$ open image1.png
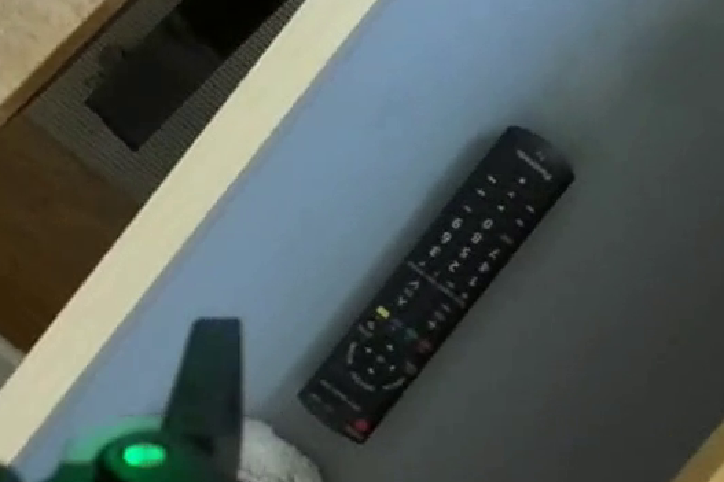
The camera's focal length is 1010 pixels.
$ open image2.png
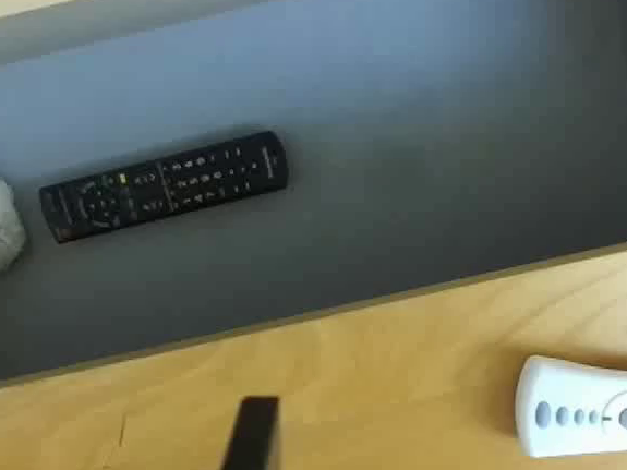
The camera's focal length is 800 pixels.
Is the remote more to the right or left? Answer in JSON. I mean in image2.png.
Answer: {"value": "left"}
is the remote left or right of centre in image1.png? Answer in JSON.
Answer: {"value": "right"}
